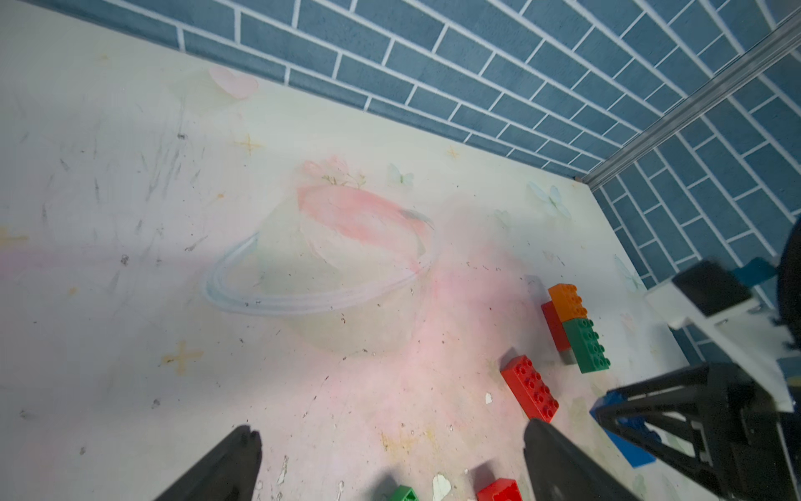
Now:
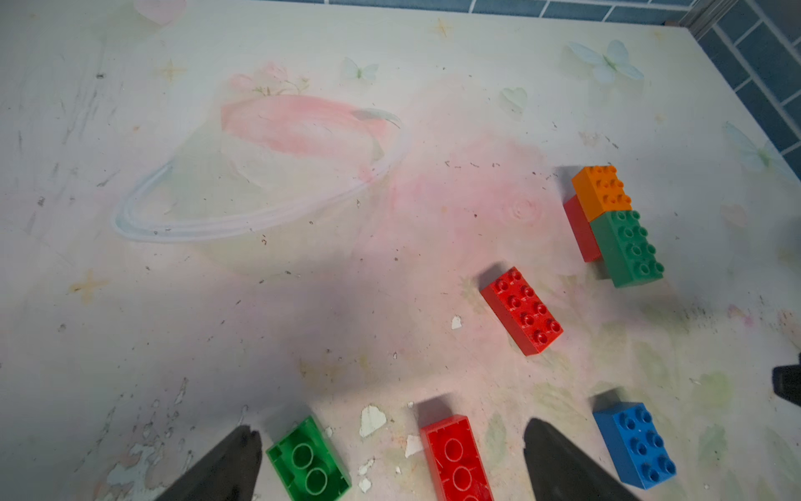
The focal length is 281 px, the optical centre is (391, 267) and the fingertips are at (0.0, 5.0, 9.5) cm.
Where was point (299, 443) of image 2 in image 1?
out of view
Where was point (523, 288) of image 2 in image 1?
[533, 373]
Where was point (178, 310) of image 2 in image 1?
[273, 385]
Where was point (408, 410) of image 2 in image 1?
[465, 476]
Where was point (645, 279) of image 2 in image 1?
[600, 369]
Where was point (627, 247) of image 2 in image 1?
[589, 345]
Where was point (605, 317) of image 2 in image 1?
[574, 394]
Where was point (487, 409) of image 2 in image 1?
[515, 471]
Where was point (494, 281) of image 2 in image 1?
[513, 365]
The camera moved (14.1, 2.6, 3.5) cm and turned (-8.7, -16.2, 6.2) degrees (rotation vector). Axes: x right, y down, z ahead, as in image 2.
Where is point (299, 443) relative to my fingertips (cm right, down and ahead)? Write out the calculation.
Match in image 1: out of view, so can't triangulate
Depth by eye ≈ 17.9 cm
Right of the camera ≈ -5.9 cm
Down from the camera ≈ 10.4 cm
Offset = (right, down, depth) - fingertips = (-5.9, 10.4, 17.9) - (0.0, 5.0, 9.5) = (-5.9, 5.4, 8.4) cm
If I closed now, would that point be between the fingertips? no
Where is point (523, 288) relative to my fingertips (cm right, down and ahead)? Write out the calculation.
Match in image 1: (533, 373)
Lens distortion: small
Corrected for the turn = (533, 373) rotated by (8.7, 16.2, -6.2) degrees = (654, 321)
Disparity in x = 654 - 523 = 131 px
Pixels from centre = 654 - 391 = 263 px
Depth = (focal length * move right - pixels from centre * move ahead) / disparity = (281 * 14.1 - 263 * 3.5) / 131 = (3962.1 - 920.5) / 131 = 3041.6 / 131 = 23.2 cm
Right of the camera = (x - centre x) * depth / focal length = (523 - 391) * 23.2 / 281 = 10.9 cm
Down from the camera = (y - centre y) * depth / focal length = (288 - 267) * 23.2 / 281 = 1.7 cm
Offset = (right, down, depth) - fingertips = (10.9, 1.7, 23.2) - (0.0, 5.0, 9.5) = (10.9, -3.3, 13.7) cm
If I closed now, would that point be between the fingertips? no
